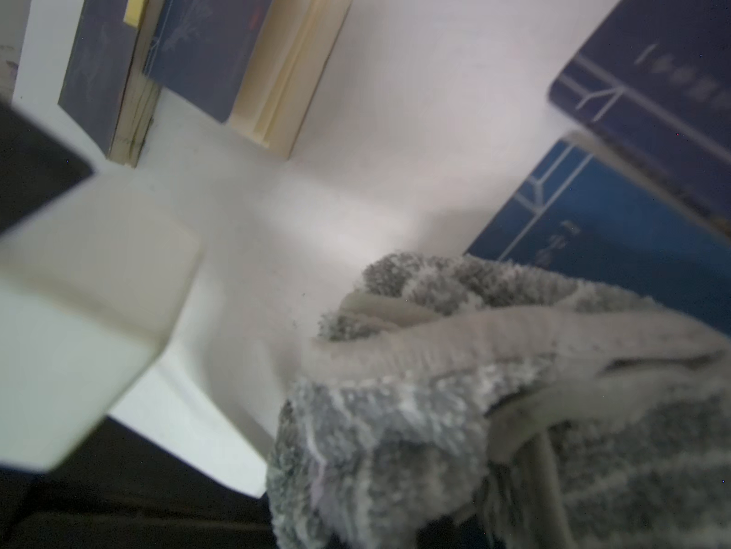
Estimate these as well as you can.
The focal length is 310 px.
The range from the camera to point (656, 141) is 7.2 centimetres.
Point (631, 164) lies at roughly 7.8 centimetres from the camera.
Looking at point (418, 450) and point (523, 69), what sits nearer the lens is point (418, 450).
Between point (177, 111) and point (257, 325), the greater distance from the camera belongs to point (177, 111).
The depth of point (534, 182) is 8.7 centimetres.
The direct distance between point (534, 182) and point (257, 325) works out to 12.7 centimetres.
